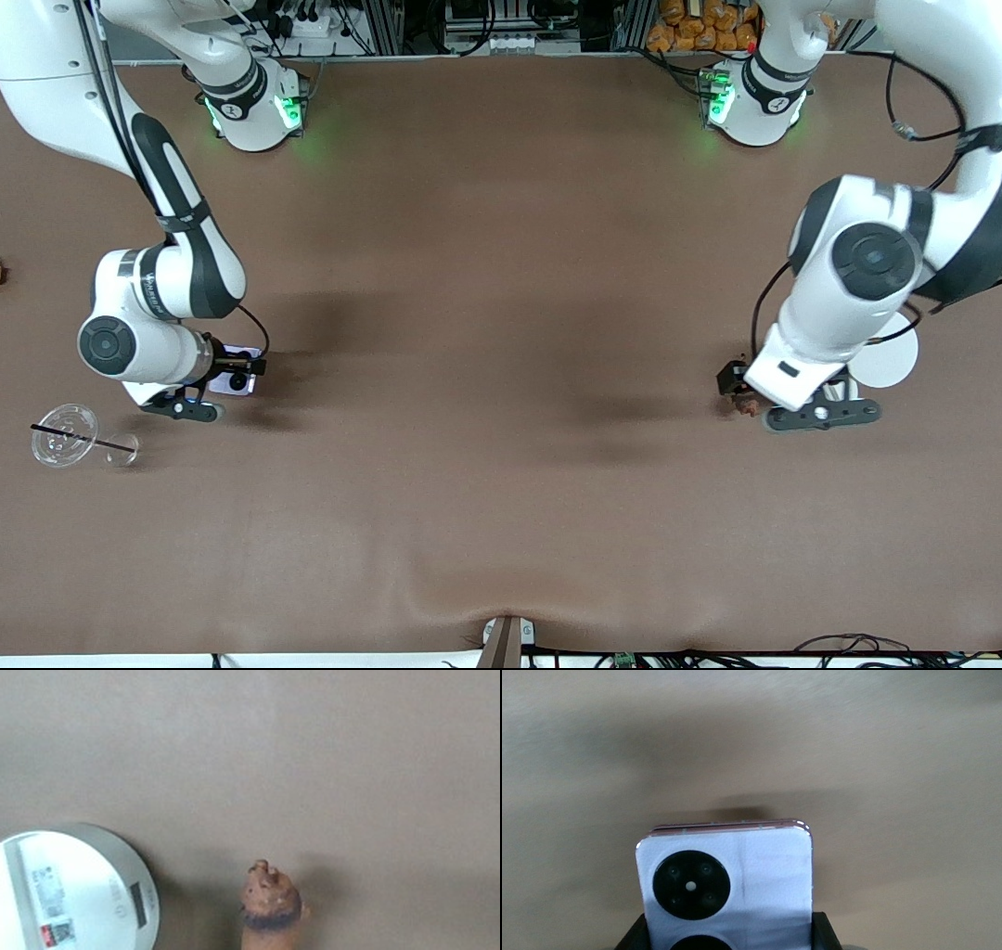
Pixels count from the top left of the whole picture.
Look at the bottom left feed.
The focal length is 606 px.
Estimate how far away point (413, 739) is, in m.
0.375
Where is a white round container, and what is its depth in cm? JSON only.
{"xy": [59, 915], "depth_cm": 37.1}
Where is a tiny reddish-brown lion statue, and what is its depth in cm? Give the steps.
Pixel: (268, 940)
Edge pixels: (243, 940), (297, 941)
Apparent size = sqrt((297 - 243)^2 + (941 - 940)^2) = 54 px
Real size ≈ 3.2 cm
Depth = focal length * real size / apparent size = 606 * 3.2 / 54 = 35.9 cm
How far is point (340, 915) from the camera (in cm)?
38.7
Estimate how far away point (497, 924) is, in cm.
37.6
